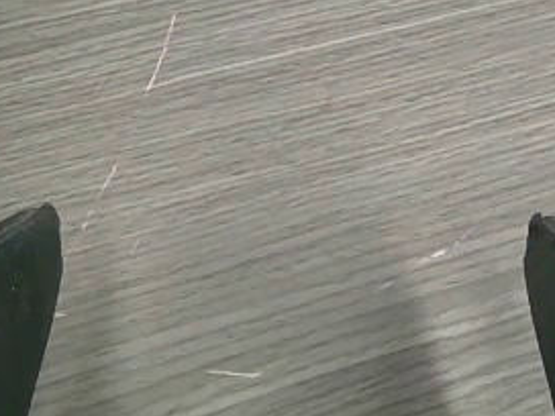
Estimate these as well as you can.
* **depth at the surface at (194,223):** 20.7 cm
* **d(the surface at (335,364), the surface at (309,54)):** 9.1 cm
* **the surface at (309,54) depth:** 23.2 cm
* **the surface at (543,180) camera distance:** 21.6 cm
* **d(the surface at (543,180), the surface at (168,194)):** 10.1 cm
